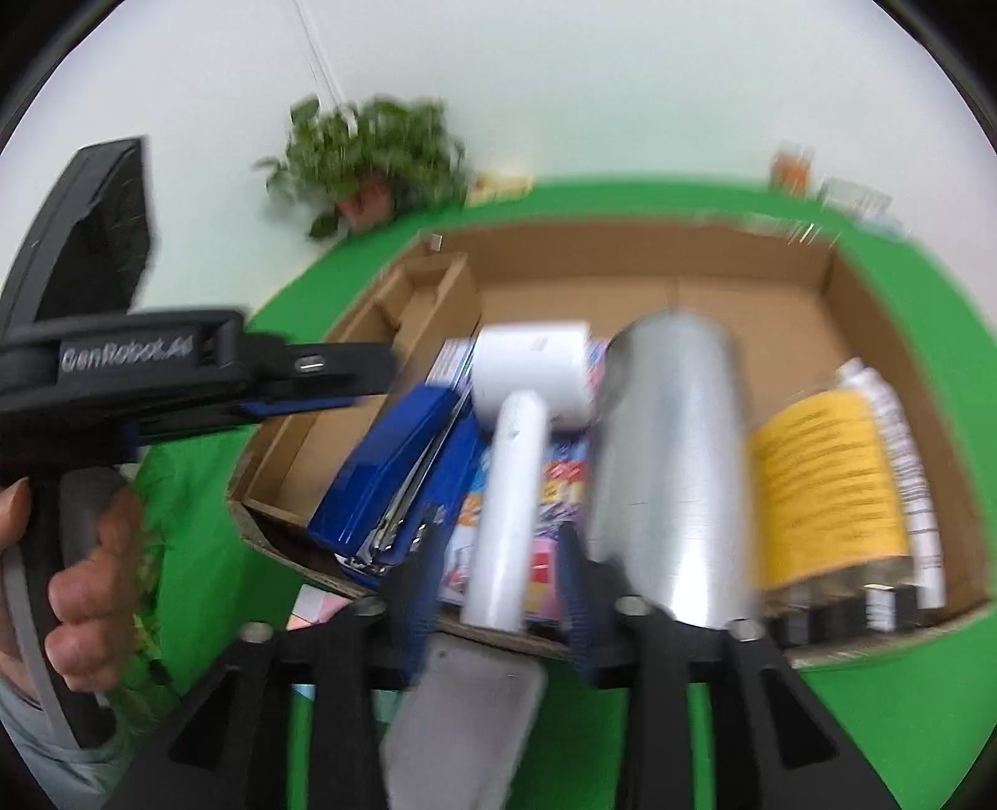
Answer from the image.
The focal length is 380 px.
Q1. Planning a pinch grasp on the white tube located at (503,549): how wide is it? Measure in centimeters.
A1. Around 2.3 centimeters

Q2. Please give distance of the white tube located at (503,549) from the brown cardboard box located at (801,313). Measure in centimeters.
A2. Around 34.2 centimeters

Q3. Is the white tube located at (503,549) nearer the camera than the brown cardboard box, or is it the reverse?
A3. The white tube

